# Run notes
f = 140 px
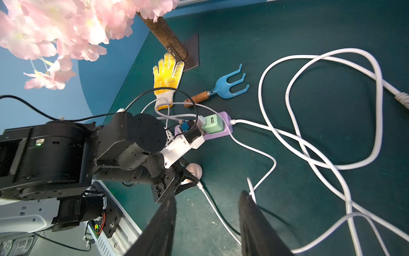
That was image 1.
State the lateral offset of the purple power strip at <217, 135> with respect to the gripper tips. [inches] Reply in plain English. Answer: Approximately 1.2 inches right.
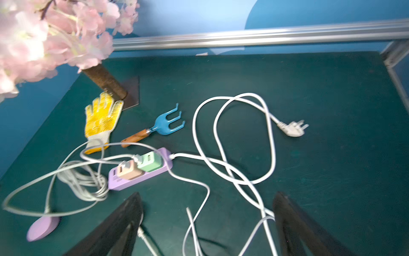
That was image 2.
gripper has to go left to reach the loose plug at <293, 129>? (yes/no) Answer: No.
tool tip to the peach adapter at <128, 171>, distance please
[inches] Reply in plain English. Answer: About 11.4 inches from the peach adapter at <128, 171>.
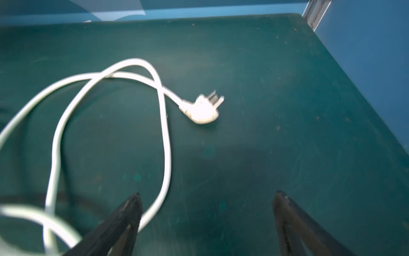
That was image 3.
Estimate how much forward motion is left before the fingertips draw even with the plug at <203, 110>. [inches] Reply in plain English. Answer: About 4.2 inches, forward only.
